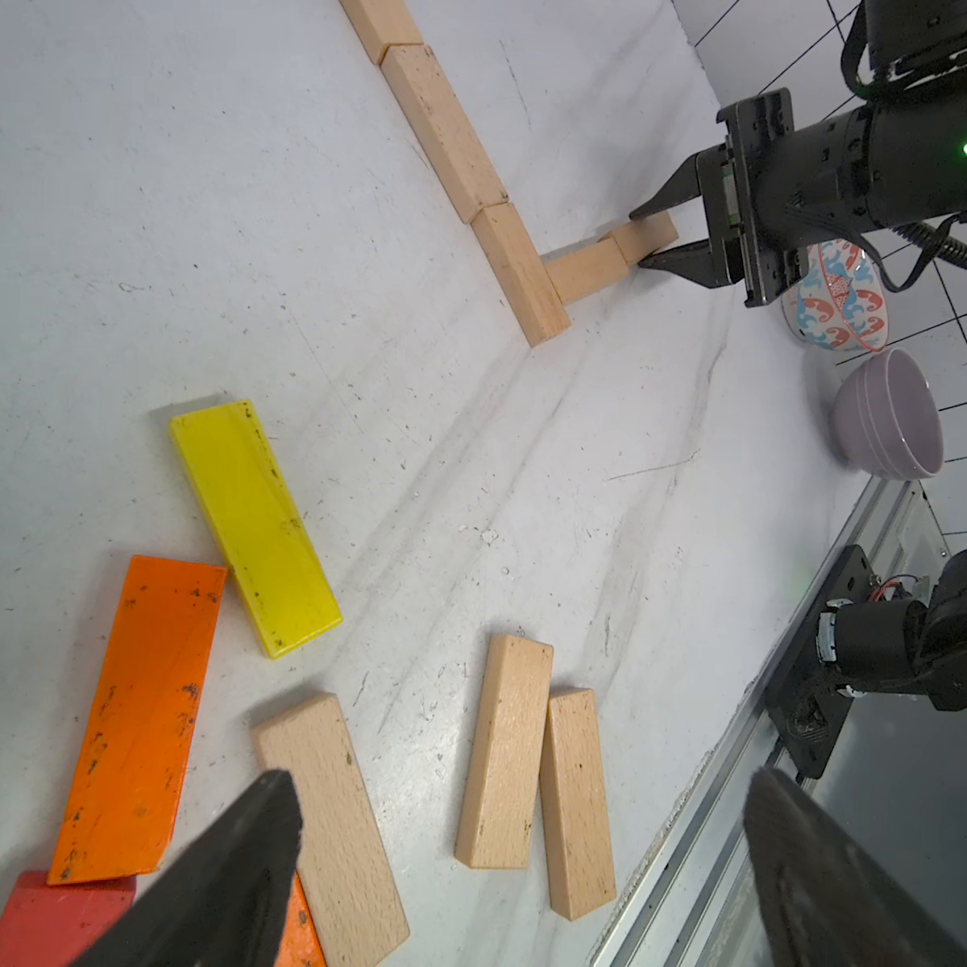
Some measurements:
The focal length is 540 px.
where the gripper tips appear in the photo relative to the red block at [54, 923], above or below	above
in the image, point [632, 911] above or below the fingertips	below
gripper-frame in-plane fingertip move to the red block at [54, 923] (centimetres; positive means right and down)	(-12.6, 8.1)
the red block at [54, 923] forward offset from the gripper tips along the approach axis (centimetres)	2.1
